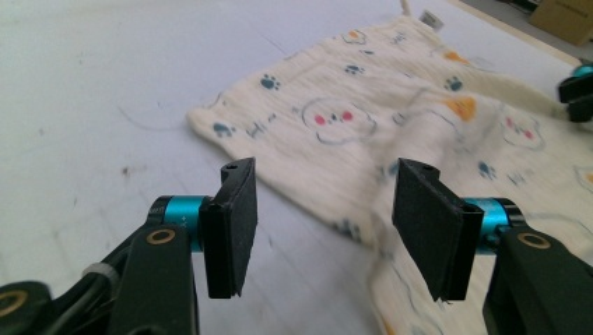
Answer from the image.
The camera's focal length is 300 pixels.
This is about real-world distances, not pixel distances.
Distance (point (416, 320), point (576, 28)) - 312.6 centimeters
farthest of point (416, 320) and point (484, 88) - Point (484, 88)
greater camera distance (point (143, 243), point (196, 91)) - Point (196, 91)
